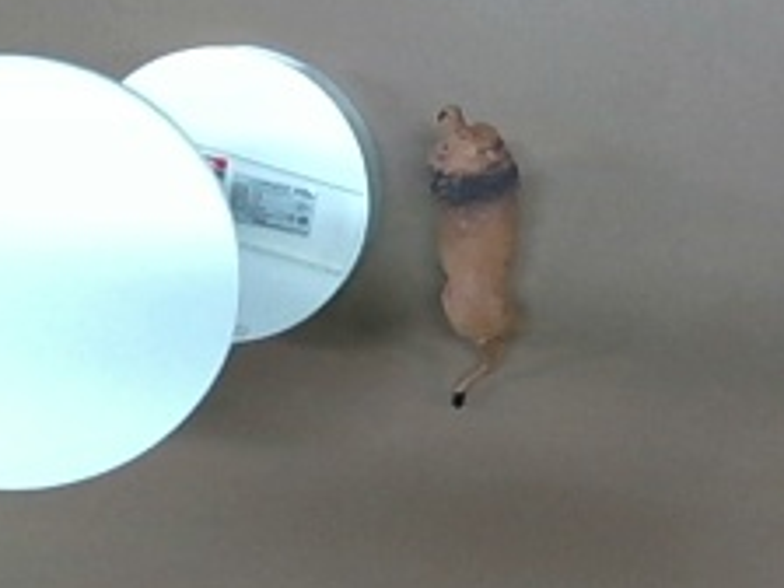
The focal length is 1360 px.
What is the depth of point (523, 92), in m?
0.56
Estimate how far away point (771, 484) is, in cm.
57.6
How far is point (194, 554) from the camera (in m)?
0.59
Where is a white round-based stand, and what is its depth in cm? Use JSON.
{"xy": [1, 271], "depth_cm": 35.2}
